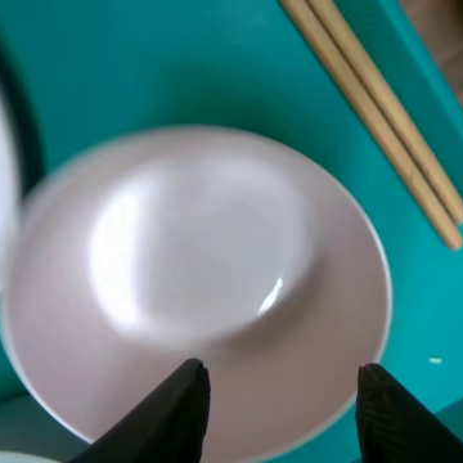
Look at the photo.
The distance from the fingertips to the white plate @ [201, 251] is 8 cm.
